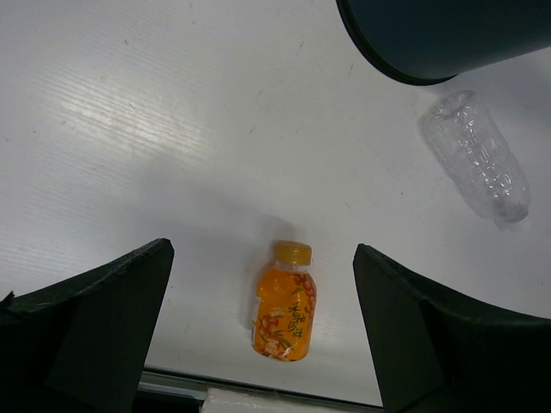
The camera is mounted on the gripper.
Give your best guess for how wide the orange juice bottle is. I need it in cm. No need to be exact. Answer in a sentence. Measured across, the orange juice bottle comes to 6 centimetres.
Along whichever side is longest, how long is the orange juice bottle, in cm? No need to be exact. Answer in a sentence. The physical length of the orange juice bottle comes to roughly 12 centimetres.
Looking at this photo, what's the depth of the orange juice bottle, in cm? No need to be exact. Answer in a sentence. The orange juice bottle appears at a camera distance of 34 centimetres.
